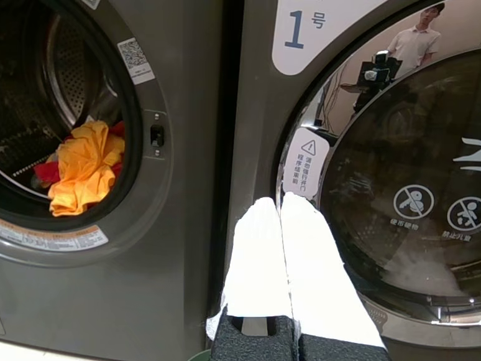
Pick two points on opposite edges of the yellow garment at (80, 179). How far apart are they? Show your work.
Physical size ≈ 19.6 cm
Edge pixels: (70, 215), (99, 121)
Size in the image = √((99 - 70)² + (215 - 121)²) = 98 px
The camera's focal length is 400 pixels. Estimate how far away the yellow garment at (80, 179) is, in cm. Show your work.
Distance = focal length · physical size / size in the image = 400 · 19.6 / 98 = 80.0 cm
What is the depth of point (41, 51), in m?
1.091
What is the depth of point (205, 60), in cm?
55.1
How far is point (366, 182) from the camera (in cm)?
56.0
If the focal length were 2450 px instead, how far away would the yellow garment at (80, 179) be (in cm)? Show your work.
Distance = focal length · physical size / size in the image = 2450 · 19.6 / 98 = 490.0 cm
